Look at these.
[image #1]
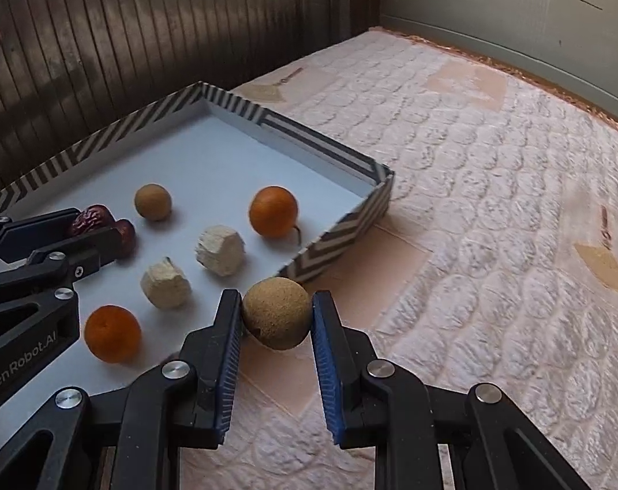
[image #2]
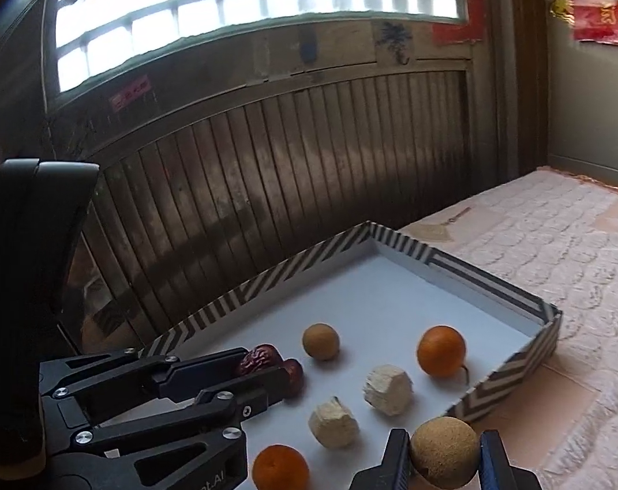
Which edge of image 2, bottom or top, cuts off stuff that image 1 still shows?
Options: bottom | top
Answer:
bottom
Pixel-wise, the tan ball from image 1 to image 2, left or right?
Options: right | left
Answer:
right
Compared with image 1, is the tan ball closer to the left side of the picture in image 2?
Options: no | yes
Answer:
no
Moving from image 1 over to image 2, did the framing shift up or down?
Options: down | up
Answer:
up
